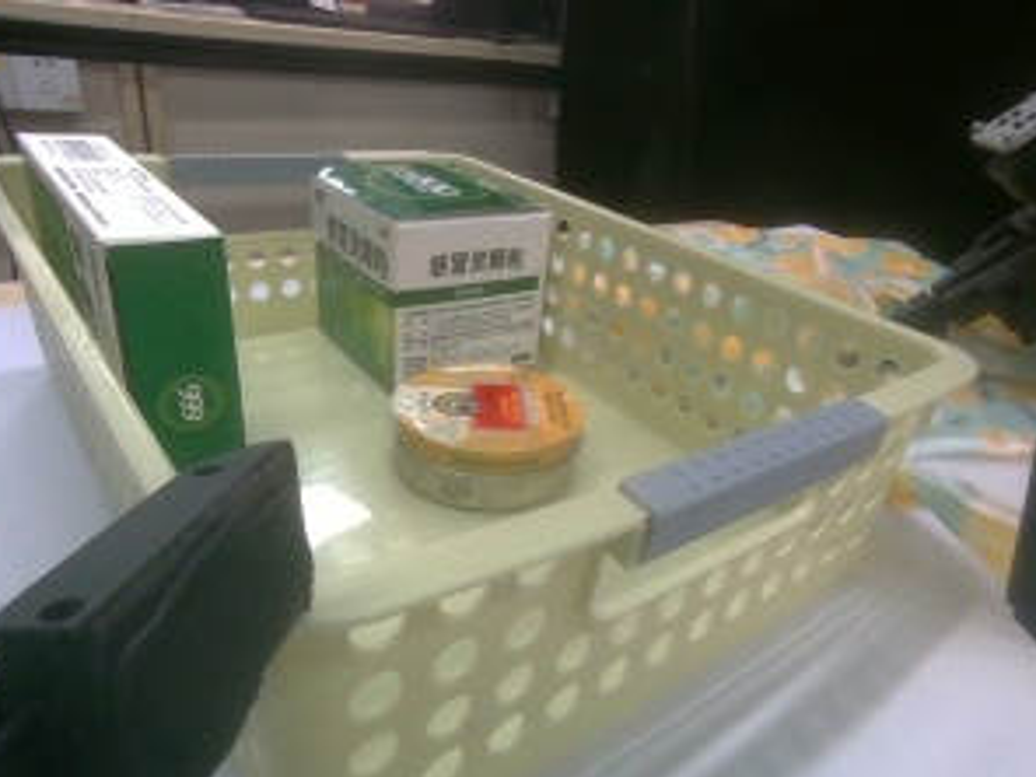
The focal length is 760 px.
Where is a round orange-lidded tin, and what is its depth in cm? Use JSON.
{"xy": [491, 421], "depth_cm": 26.8}
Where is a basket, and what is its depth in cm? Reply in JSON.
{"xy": [495, 635], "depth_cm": 13.7}
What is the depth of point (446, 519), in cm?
25.6
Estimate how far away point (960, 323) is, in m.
0.414
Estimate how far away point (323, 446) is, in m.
0.286
